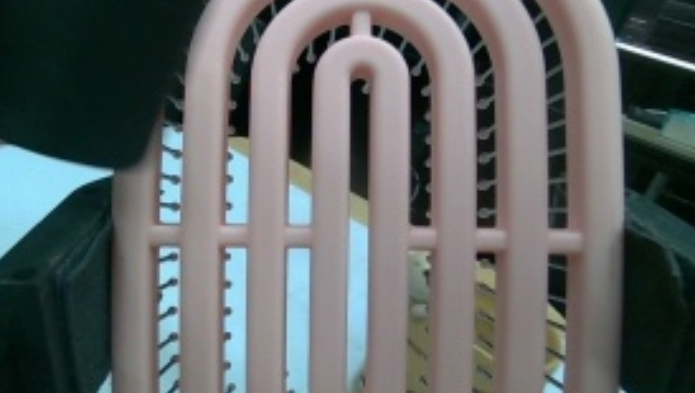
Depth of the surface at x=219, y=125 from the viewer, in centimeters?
7.6 cm
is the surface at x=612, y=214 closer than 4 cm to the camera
no
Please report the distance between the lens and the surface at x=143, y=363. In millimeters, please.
76 mm
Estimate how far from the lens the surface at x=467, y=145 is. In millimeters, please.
77 mm
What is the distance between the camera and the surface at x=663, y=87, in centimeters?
149.4 cm
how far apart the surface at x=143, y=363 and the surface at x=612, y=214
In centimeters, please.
6.8 cm
